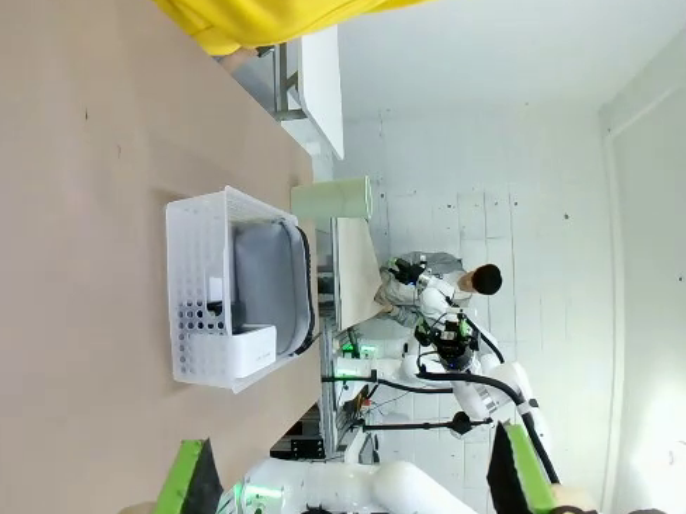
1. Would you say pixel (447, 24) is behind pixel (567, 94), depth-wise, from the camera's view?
No.
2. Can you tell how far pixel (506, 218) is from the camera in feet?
About 12.9ft from the camera.
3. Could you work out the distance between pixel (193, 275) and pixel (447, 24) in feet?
About 9.7ft.
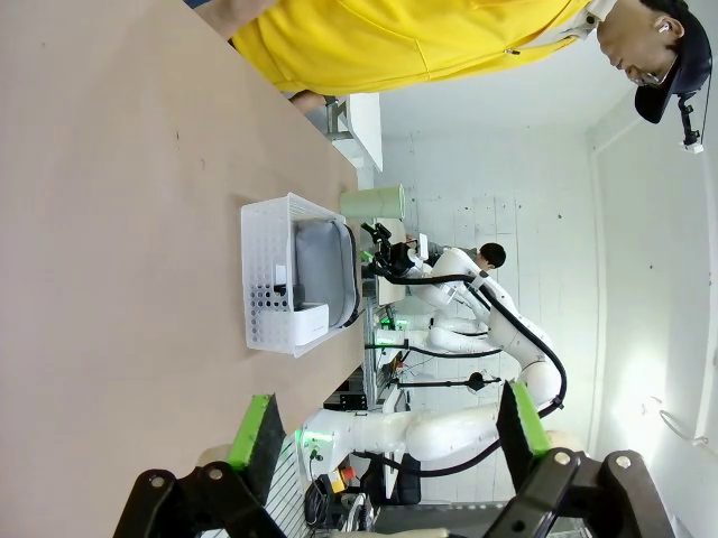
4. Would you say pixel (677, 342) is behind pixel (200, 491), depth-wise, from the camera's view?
Yes.
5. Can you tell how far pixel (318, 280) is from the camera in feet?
About 2.3ft from the camera.
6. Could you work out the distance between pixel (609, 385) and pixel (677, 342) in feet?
About 3.9ft.
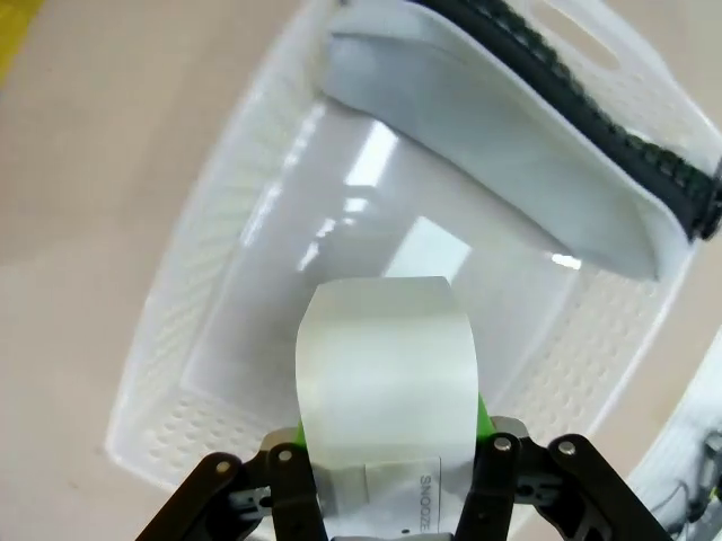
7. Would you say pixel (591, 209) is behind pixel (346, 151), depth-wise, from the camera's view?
No.
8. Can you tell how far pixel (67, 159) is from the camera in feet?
About 0.6ft from the camera.
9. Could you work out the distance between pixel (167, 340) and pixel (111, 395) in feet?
About 0.2ft.
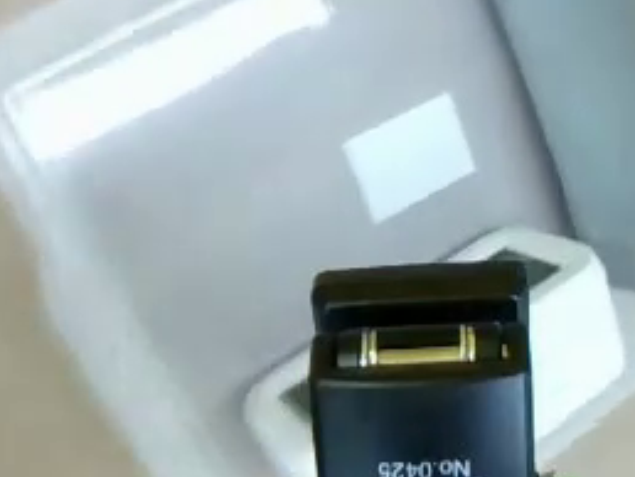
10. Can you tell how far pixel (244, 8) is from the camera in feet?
About 1.1ft from the camera.
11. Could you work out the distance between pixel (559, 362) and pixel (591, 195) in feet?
About 0.3ft.
